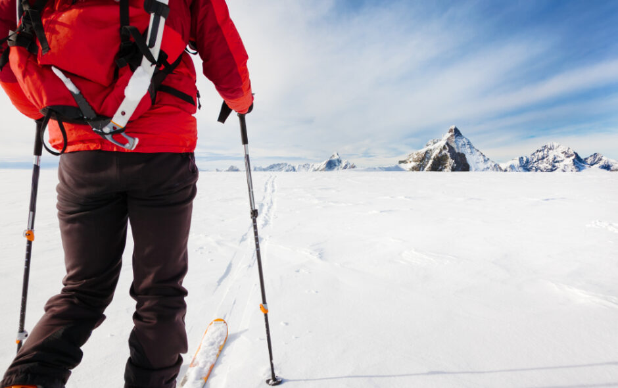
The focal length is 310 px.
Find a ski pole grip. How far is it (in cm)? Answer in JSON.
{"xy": [39, 137], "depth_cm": 123.8}
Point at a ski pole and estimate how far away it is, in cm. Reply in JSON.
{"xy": [29, 231], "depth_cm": 123.5}
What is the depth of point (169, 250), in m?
1.227
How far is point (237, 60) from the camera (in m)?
1.232
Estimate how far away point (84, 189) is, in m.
1.223
